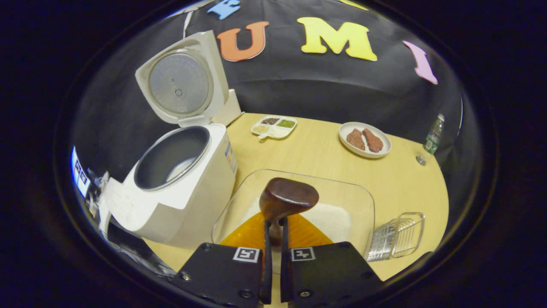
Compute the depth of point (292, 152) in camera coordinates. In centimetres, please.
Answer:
43.0 cm.
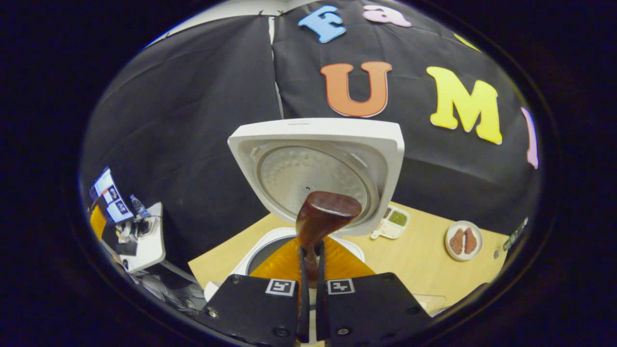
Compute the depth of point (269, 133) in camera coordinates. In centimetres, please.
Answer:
15.2 cm.
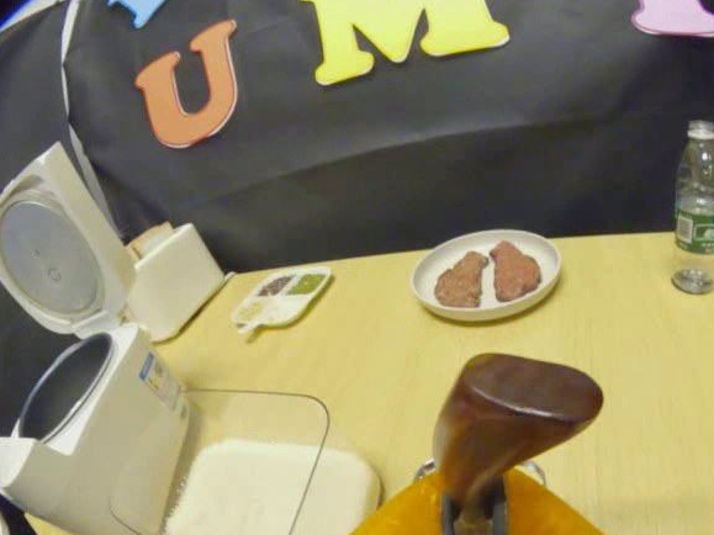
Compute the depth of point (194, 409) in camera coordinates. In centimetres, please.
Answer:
46.9 cm.
